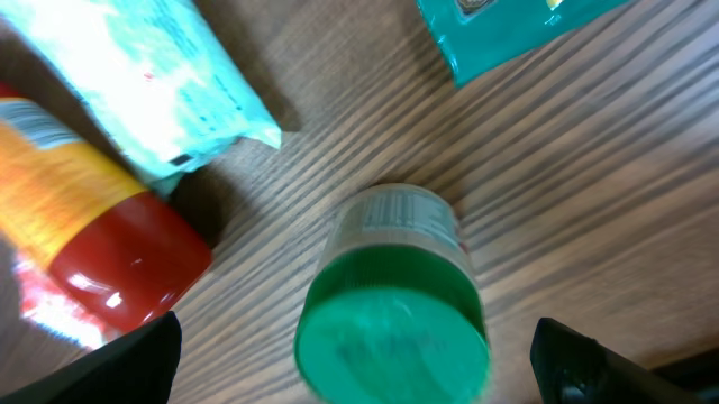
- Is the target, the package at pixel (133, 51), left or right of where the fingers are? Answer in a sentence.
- With the gripper as reference, the package at pixel (133, 51) sits to the left.
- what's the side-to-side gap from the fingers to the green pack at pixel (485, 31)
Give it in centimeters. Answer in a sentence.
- The side offset from the fingertips to the green pack at pixel (485, 31) works out to 4.9 cm to the right.
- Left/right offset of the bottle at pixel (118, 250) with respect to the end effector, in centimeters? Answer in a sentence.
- Centering the tool tip on the bottle at pixel (118, 250) calls for a sideways translation of 10.5 cm to the left.
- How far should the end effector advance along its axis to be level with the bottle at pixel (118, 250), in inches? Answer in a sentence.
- Along the tool axis, the bottle at pixel (118, 250) sits beyond the tool tip by 2.5 in.
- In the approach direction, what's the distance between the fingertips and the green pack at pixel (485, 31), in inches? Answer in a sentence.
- The green pack at pixel (485, 31) lies ahead of the gripper tips, along the gripper axis, by 3.1 in.
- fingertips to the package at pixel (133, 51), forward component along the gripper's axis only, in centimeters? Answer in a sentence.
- For the fingertips to be even with the package at pixel (133, 51), the arm must advance 7.9 cm.
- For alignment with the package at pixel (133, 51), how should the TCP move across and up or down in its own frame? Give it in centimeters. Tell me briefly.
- Shift 8.7 cm to the left and 6.6 cm up.
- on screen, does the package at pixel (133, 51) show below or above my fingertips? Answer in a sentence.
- The package at pixel (133, 51) appears above the fingertips in the camera image.
